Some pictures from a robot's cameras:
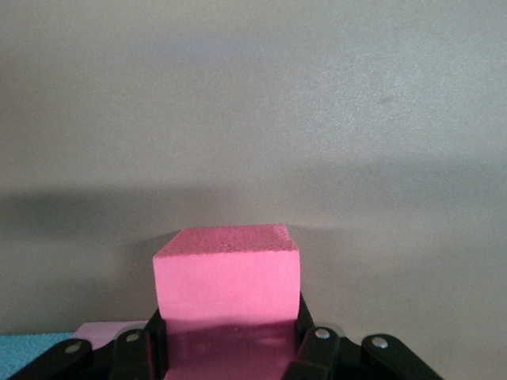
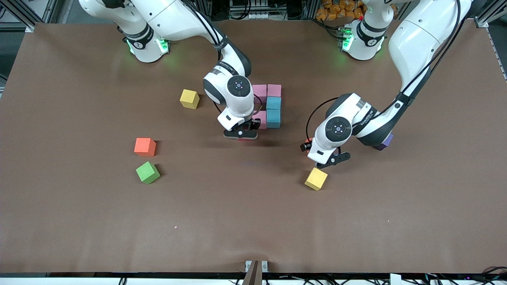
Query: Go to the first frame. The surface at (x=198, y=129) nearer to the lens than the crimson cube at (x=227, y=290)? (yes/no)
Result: no
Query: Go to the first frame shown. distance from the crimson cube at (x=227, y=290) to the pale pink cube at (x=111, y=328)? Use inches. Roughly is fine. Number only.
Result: 4
